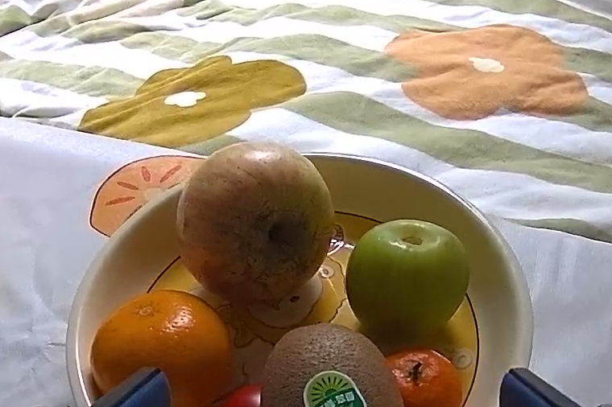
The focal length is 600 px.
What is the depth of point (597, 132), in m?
0.690
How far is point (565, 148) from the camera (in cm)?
66.8
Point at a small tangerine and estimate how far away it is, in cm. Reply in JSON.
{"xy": [427, 392], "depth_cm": 21.6}
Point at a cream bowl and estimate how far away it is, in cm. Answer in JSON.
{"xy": [512, 264], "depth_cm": 25.8}
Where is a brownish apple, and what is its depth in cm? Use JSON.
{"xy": [254, 232], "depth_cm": 24.9}
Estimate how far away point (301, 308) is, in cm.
28.5
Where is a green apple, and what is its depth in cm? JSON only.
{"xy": [407, 276], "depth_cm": 24.2}
